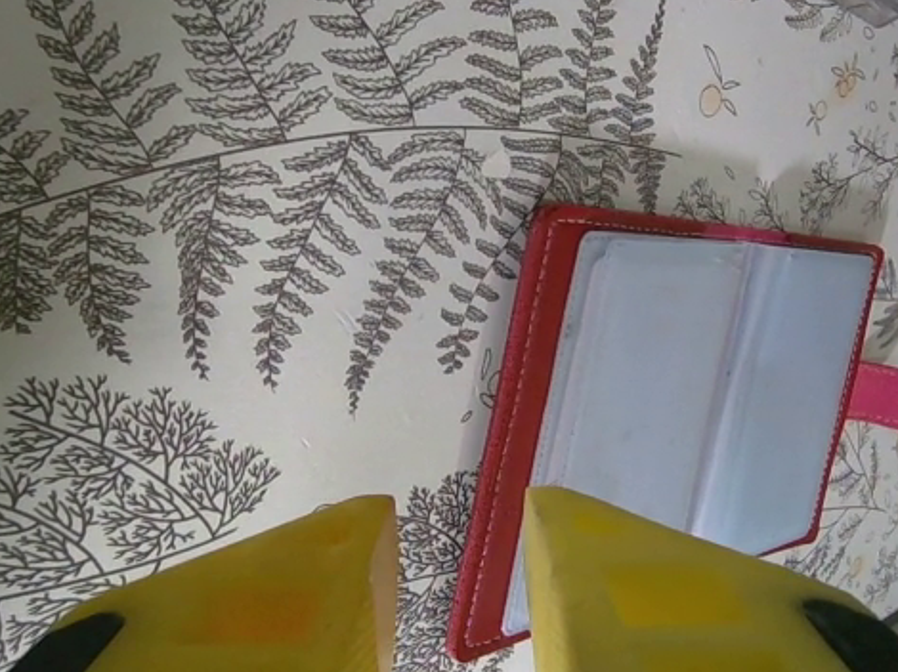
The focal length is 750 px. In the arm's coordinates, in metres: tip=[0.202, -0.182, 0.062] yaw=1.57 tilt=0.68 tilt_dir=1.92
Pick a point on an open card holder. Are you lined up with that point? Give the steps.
Open card holder: pixel (690, 388)
Spot straight below the gripper: (292, 400)
Gap right in the picture ≈ 0.102 m
Gap up in the picture ≈ -0.022 m
Picture right, in the arm's axes = (cos(yaw), sin(yaw)) = (cos(1.57), sin(1.57)) = (0.001, 1.000)
Picture up, in the arm's axes = (-sin(yaw), cos(yaw)) = (-1.000, 0.001)
Move = gap right × picture right + gap up × picture up = 0.102 × (0.001, 1.000) + (-0.022) × (-1.000, 0.001) = (0.022, 0.102) m
Goal = tip + move = (0.202, -0.182) + (0.022, 0.102) = (0.224, -0.080) m
Distance to move = √(0.022² + 0.102²) = 0.104 m
Lined up (within 0.02 m)? 0.104 ≥ 0.02, so no
